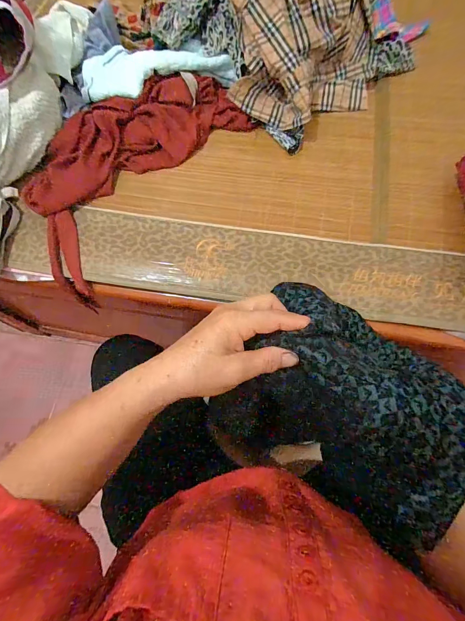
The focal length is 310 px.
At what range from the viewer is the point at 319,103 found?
0.61m

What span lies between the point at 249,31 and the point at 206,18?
0.11m

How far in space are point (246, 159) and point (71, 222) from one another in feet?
1.10

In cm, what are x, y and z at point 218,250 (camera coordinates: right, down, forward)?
(-2.4, -10.1, 53.0)

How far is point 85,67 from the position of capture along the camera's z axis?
618 millimetres

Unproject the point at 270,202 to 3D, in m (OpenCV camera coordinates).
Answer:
(0.069, -0.195, 0.566)

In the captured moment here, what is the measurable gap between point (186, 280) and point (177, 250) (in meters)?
0.06

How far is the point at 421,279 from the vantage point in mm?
501

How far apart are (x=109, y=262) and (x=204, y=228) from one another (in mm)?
173

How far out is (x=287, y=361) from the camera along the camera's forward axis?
27.1cm

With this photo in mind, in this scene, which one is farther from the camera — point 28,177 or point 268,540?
point 28,177

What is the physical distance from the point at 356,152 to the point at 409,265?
0.809 ft

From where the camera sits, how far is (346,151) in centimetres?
59.6

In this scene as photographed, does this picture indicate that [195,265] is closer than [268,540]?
No

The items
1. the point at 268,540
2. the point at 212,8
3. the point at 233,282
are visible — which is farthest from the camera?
the point at 212,8

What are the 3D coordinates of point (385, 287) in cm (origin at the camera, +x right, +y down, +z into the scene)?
(24.3, -3.6, 49.6)

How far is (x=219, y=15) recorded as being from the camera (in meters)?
0.58

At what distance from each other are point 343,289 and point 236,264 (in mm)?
179

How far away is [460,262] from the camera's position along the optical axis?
507mm

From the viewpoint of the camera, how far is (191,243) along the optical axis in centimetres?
53.9

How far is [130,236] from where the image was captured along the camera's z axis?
549 millimetres

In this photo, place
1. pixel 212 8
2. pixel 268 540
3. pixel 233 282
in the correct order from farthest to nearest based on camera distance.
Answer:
pixel 212 8, pixel 233 282, pixel 268 540
